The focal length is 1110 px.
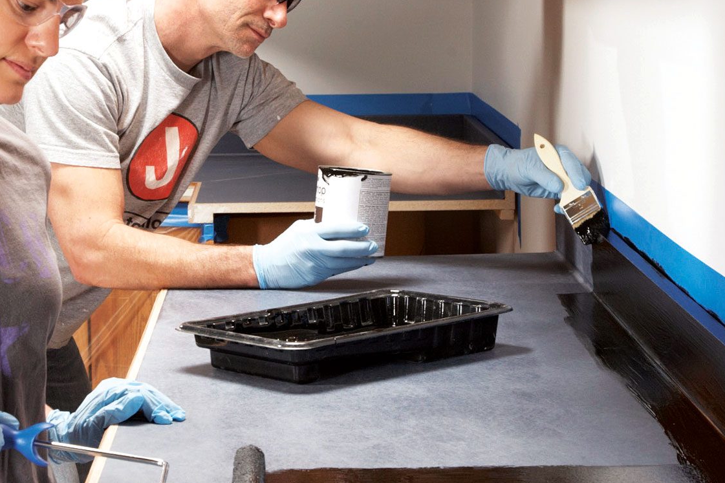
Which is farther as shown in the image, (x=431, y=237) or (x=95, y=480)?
(x=431, y=237)

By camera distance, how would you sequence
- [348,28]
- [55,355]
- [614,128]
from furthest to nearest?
[348,28] > [55,355] > [614,128]

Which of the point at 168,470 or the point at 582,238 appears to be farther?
the point at 582,238

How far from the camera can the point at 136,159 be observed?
80.2 inches

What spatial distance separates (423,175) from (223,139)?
5.09ft

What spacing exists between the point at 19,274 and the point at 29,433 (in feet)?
0.71

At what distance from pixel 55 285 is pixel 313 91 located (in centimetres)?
244

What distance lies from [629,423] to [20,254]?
0.70 metres

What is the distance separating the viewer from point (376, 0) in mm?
3659

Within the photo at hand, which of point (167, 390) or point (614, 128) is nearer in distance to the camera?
point (167, 390)

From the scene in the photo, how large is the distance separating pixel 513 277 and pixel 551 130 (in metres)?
0.50

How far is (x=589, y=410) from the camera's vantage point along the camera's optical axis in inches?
49.0

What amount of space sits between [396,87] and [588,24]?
181 cm

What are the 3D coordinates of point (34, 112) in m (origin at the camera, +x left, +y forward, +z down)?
(0.54, 1.82, -0.21)

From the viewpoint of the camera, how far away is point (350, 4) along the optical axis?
12.0ft

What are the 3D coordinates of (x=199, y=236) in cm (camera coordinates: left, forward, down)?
(45, 304, -1)

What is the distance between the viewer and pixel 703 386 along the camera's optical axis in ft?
4.08

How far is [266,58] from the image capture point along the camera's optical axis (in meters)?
3.64

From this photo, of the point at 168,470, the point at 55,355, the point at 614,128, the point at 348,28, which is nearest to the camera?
the point at 168,470

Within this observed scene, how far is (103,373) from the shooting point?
2908 millimetres

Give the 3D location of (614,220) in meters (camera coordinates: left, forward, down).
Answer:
(-0.40, 1.80, -0.03)

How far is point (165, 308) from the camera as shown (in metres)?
1.68

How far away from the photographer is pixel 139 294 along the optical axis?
119 inches
